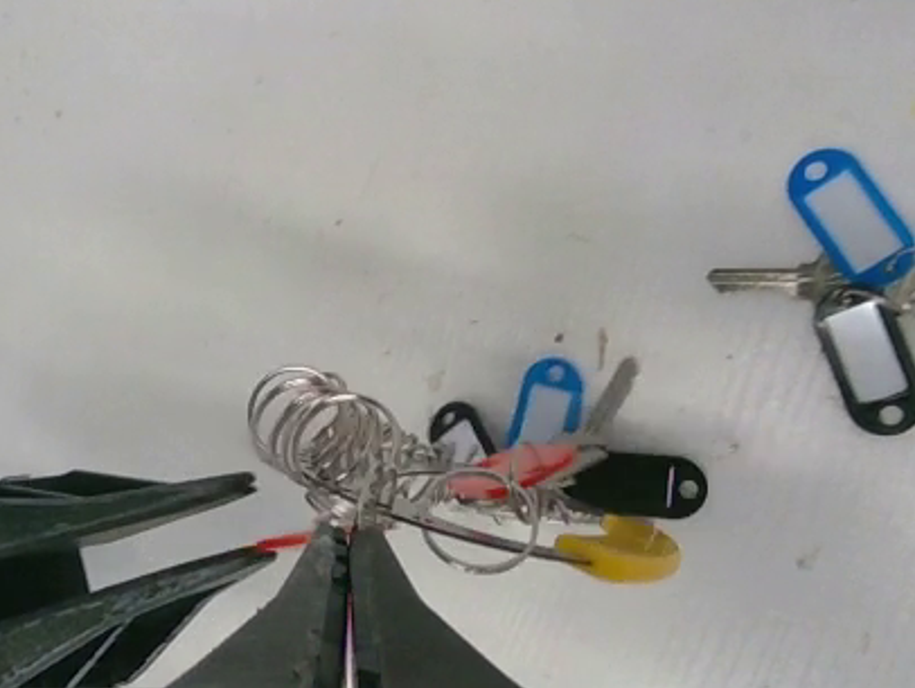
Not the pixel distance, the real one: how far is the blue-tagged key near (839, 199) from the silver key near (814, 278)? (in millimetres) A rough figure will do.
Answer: 25
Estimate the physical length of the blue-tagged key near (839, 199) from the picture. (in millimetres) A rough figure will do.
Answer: 48
